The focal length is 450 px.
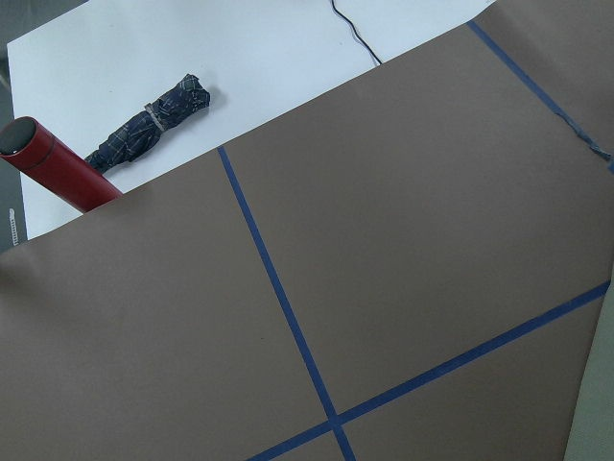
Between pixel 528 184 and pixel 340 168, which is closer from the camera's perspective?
pixel 528 184

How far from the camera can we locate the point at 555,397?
0.42 m

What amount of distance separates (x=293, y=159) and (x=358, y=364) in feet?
0.92

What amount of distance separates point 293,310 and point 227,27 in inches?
25.71

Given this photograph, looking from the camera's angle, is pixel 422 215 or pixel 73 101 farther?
pixel 73 101

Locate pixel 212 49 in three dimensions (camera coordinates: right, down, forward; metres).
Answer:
(-0.188, -0.363, 0.882)

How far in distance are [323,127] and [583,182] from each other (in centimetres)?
32.2

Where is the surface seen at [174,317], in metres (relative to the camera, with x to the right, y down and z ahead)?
(-0.161, 0.102, 0.540)

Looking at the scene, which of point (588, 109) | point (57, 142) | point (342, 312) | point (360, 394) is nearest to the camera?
point (360, 394)

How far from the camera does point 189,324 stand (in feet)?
1.75

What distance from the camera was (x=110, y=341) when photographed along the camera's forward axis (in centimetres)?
54.5

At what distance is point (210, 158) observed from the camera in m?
0.63

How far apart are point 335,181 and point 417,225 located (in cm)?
12.0

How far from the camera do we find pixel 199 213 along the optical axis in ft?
1.96

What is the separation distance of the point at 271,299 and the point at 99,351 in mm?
223

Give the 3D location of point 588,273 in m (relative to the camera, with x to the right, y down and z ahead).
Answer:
(0.290, 0.041, 0.458)

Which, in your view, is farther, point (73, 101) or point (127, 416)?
point (73, 101)

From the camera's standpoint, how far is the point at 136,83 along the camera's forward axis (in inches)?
34.98

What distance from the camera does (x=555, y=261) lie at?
0.47 m

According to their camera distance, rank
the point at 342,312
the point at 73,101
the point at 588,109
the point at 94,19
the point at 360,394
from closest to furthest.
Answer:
the point at 360,394 < the point at 342,312 < the point at 588,109 < the point at 73,101 < the point at 94,19

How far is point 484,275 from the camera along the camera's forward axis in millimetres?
481

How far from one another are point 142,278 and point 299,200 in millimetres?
225

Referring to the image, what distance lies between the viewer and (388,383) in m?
0.46
